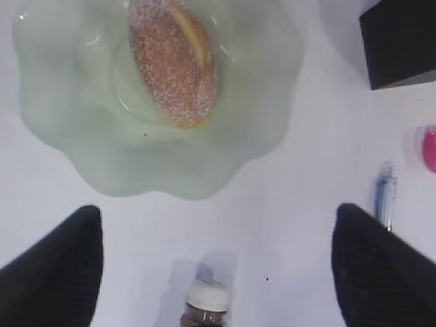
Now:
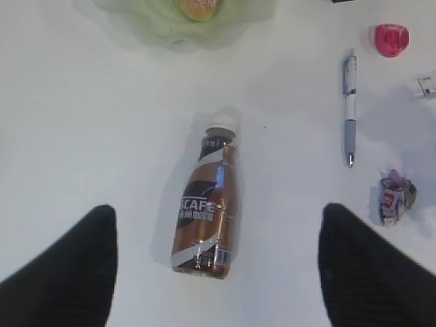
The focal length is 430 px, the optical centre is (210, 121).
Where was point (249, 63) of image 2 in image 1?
[252, 184]
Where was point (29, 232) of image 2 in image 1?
out of view
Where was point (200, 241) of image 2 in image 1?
out of view
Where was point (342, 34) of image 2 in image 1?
[380, 139]
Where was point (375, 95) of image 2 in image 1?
[416, 228]
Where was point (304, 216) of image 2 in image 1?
out of view
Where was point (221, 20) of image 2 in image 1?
[216, 123]
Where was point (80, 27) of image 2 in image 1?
[13, 132]
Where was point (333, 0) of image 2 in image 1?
[373, 87]
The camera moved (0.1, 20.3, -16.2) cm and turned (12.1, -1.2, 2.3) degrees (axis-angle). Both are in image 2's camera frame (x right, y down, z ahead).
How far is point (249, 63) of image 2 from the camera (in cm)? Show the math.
Match in image 1: (252, 184)
Lens distortion: small
With the camera's turn undone = (252, 184) rotated by (-12.1, 1.2, -2.3) degrees = (268, 279)
Disparity in y = 279 - 63 = 216 px
Pixels from centre = 279 - 121 = 158 px
Depth = (focal length × move down - pixels from centre × move ahead) / disparity = (430 × 20.3 - 158 × (-16.2)) / 216 = (8729 - (-2559.6)) / 216 = 11288.6 / 216 = 52.3 cm
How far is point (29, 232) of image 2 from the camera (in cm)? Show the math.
Match in image 1: out of view, so can't triangulate
Depth ≈ 44.3 cm
